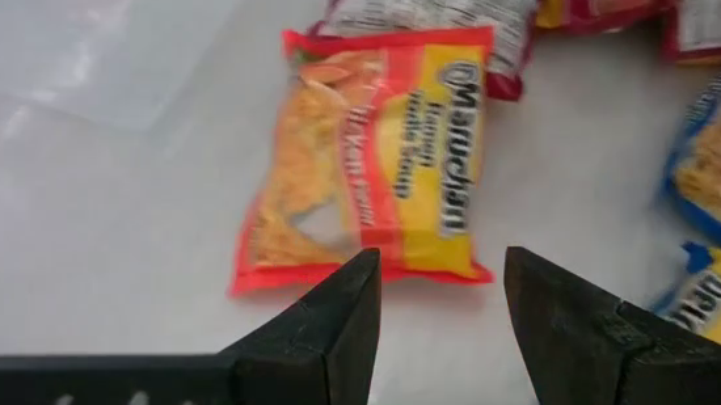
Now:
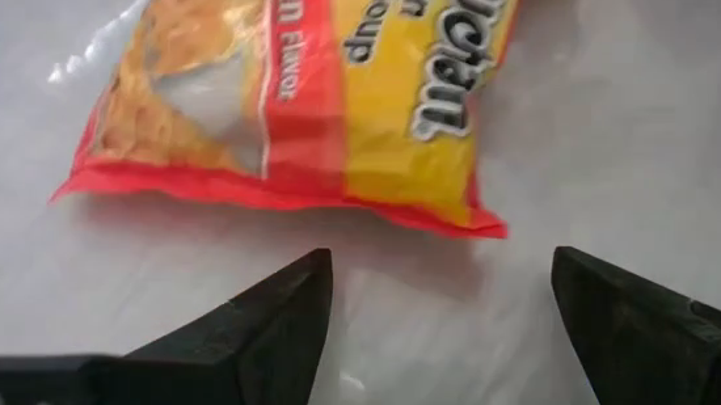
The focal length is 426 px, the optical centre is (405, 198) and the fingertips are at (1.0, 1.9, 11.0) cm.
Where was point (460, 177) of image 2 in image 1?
[466, 253]
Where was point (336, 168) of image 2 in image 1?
[398, 257]
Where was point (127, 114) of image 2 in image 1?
[272, 239]
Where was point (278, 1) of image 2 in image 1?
[344, 161]
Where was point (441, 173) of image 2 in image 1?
[455, 253]
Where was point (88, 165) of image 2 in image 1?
[251, 270]
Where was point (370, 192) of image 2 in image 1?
[417, 267]
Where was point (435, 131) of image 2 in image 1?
[450, 232]
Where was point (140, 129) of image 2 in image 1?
[282, 246]
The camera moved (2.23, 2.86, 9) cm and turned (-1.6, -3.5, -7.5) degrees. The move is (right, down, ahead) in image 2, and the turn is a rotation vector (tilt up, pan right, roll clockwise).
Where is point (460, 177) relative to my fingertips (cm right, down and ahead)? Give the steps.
In image 1: (466, 253)
Lens distortion: small
Corrected for the turn = (466, 253) rotated by (1.6, 3.5, 7.5) degrees = (485, 251)
Disparity in y = 251 - 177 = 74 px
Pixels from centre = 251 - 198 = 53 px
Depth = (focal length * move down - pixels from centre * move ahead) / disparity = (426 * 2.86 - 53 * 9) / 74 = (1218.36 - 477) / 74 = 741.36 / 74 = 10.0 cm
Right of the camera = (x - centre x) * depth / focal length = (460 - 405) * 10.0 / 426 = 1.3 cm
Down from the camera = (y - centre y) * depth / focal length = (177 - 198) * 10.0 / 426 = -0.5 cm
From the fingertips = (right, down, depth) - fingertips = (1.3, -0.5, 10.0) - (1.0, 1.9, 11.0) = (0.3, -2.4, -1.0) cm
Between the fingers? no
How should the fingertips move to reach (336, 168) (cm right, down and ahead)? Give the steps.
In image 1: (398, 257)
Lens distortion: small
Corrected for the turn = (398, 257) rotated by (1.6, 3.5, 7.5) degrees = (417, 245)
Disparity in x = 417 - 336 = 81 px
Pixels from centre = 417 - 405 = 12 px
Depth = (focal length * move right - pixels from centre * move ahead) / disparity = (426 * 2.23 - 12 * 9) / 81 = (949.98 - 108) / 81 = 841.98 / 81 = 10.4 cm
Right of the camera = (x - centre x) * depth / focal length = (336 - 405) * 10.4 / 426 = -1.7 cm
Down from the camera = (y - centre y) * depth / focal length = (168 - 198) * 10.4 / 426 = -0.7 cm
From the fingertips = (right, down, depth) - fingertips = (-1.7, -0.7, 10.4) - (1.0, 1.9, 11.0) = (-2.7, -2.6, -0.6) cm
Between the fingers? no
